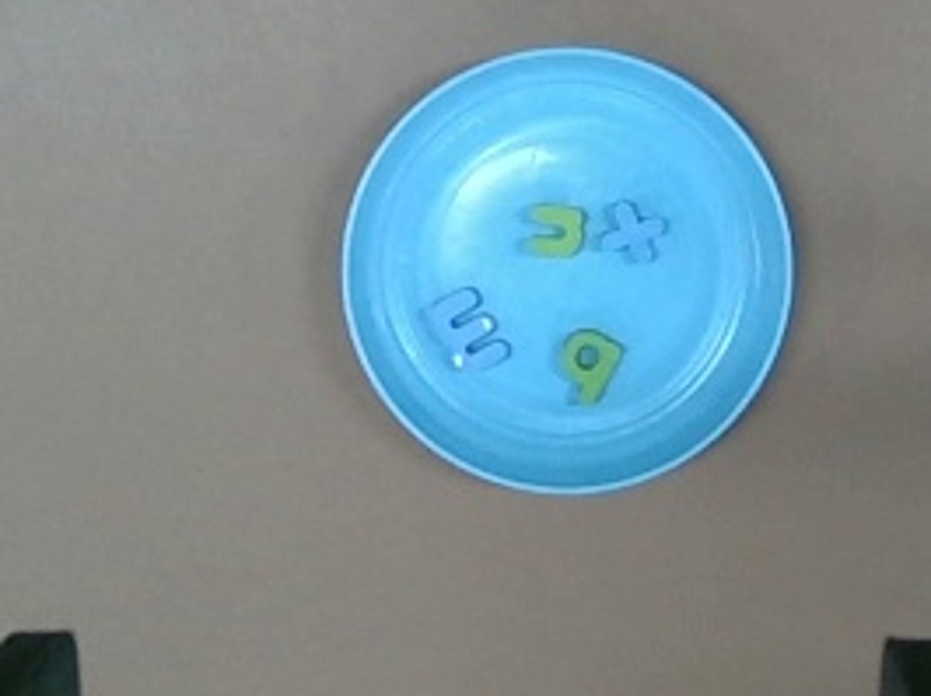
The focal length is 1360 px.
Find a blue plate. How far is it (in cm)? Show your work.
Position in the image: (694, 365)
Edges: (341, 272), (792, 272)
Span in the image = 792 - 341 = 451 px
Actual span ~ 20.1 cm
Distance = focal length * actual span / span in the image = 1360 * 20.1 / 451 = 60.6 cm
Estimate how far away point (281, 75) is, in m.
0.62
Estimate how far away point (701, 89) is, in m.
0.62
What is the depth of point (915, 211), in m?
0.63
